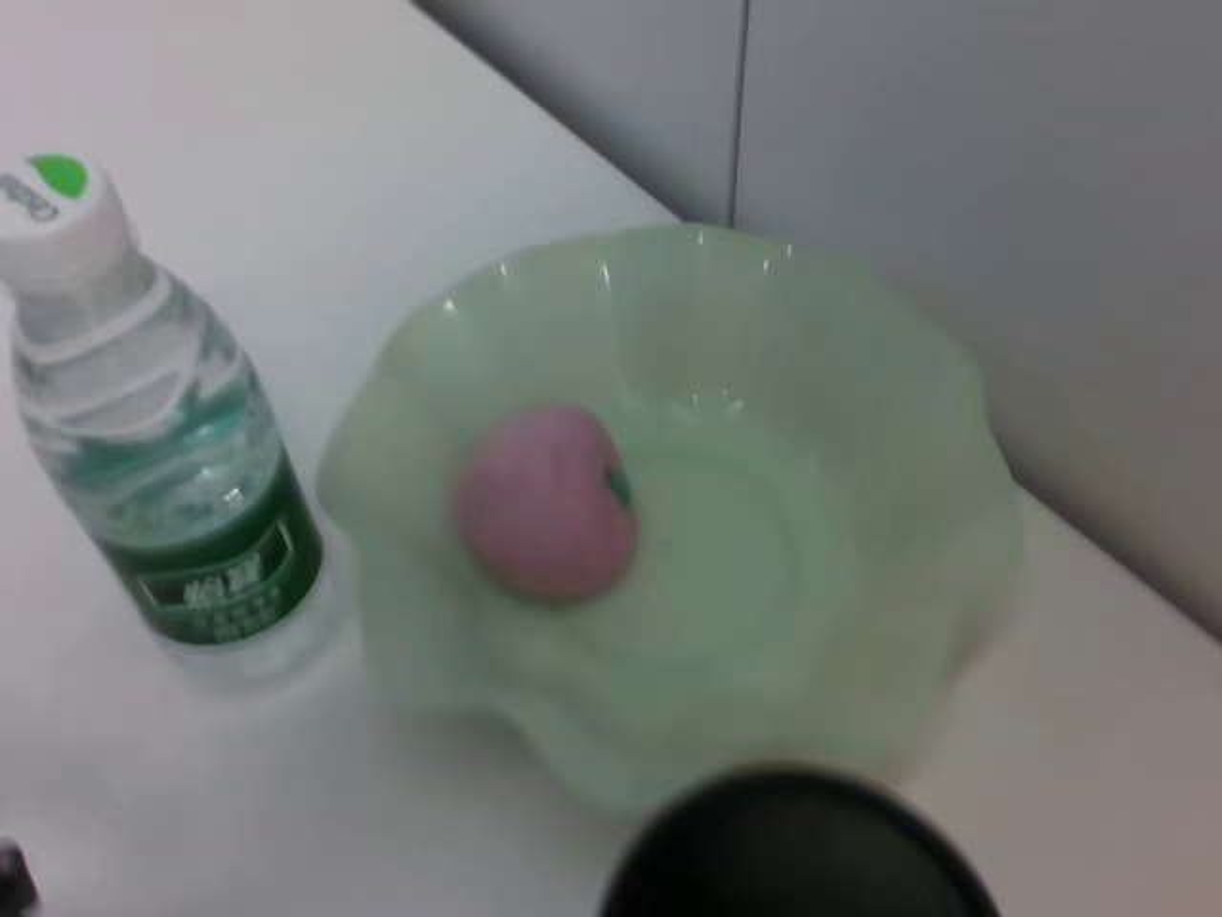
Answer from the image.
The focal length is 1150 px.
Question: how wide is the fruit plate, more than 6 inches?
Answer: yes

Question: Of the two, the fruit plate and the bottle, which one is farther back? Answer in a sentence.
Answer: Between the fruit plate and the bottle, the object deeper in the scene is the fruit plate.

